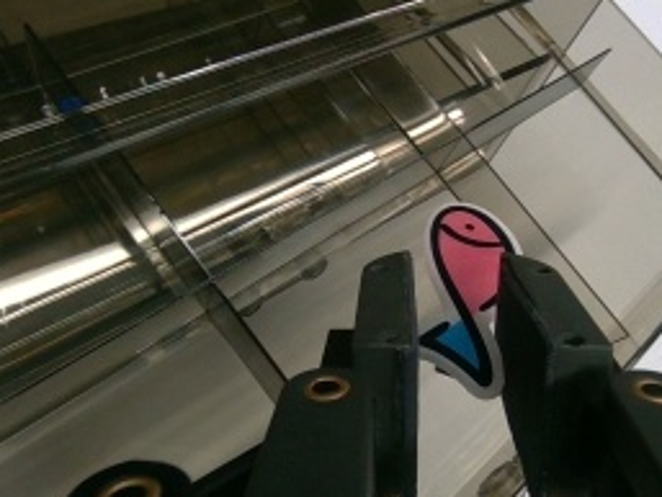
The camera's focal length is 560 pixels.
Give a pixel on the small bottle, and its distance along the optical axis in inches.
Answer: There isn't a small bottle in this view.
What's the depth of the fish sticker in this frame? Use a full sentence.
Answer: The fish sticker has a depth from the camera of 3.8 inches.
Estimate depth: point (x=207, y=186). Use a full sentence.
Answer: Point (x=207, y=186) lies at roughly 8.5 inches from the camera.
